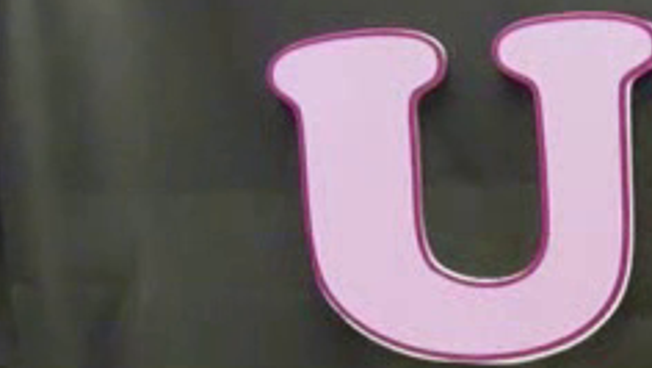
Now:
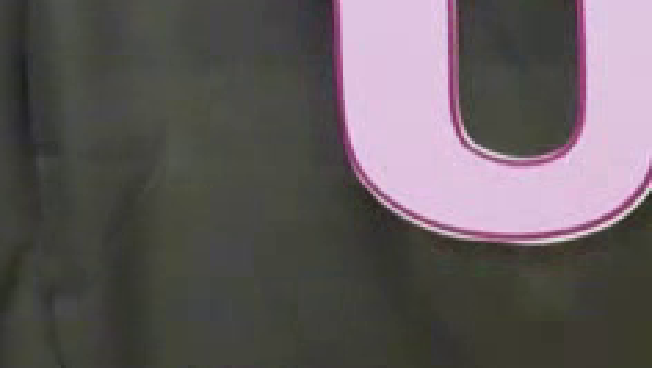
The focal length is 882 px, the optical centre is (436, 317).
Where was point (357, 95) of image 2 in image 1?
[325, 221]
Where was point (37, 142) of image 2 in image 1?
[11, 262]
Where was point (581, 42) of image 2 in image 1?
[542, 163]
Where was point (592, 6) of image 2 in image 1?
[551, 125]
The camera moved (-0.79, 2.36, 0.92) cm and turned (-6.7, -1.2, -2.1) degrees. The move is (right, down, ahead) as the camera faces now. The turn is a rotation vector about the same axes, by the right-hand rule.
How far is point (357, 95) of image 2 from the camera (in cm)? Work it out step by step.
Match in image 1: (325, 221)
Lens distortion: too large to triangulate
Depth by eye ≈ 68.7 cm
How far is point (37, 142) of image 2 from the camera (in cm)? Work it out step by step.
Match in image 1: (11, 262)
Lens distortion: too large to triangulate
Depth by eye ≈ 76.7 cm
